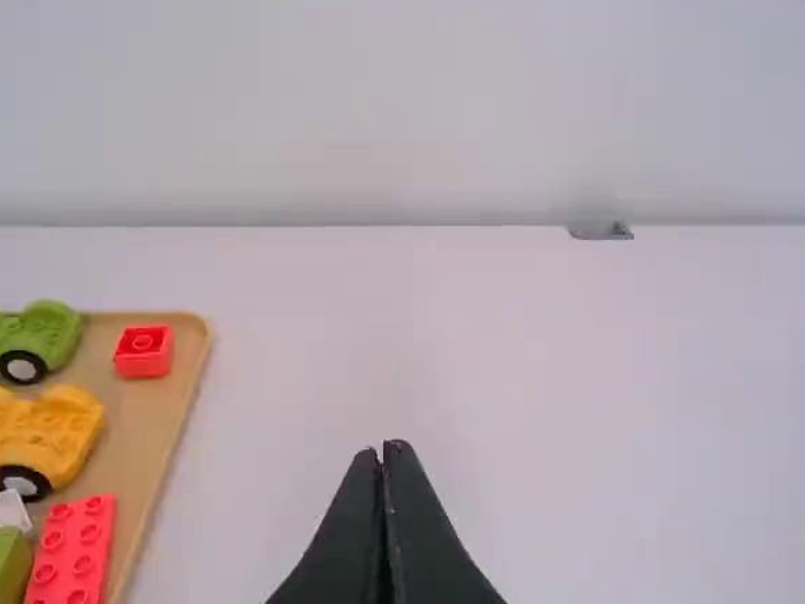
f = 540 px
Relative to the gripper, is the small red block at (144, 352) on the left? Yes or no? Yes.
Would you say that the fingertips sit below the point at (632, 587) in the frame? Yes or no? No.
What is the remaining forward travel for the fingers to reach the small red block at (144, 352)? Approx. 23.3 cm.
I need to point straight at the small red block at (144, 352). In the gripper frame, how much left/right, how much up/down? Left 16.1 cm, then down 13.1 cm.
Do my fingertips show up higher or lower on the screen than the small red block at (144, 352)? Lower.
